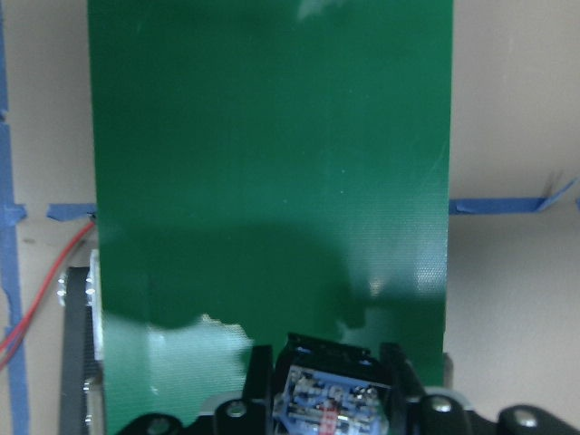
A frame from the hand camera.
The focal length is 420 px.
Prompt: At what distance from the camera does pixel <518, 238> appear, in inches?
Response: Maybe 10.9 in.

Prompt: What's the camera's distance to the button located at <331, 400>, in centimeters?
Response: Around 13.7 cm.

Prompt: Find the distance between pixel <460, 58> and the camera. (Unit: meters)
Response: Depth: 0.259 m.

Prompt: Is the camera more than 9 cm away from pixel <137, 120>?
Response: yes

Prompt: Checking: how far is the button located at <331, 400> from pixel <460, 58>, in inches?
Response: Best guess: 8.6 in.

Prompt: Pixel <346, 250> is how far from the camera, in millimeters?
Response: Looks like 182 mm.

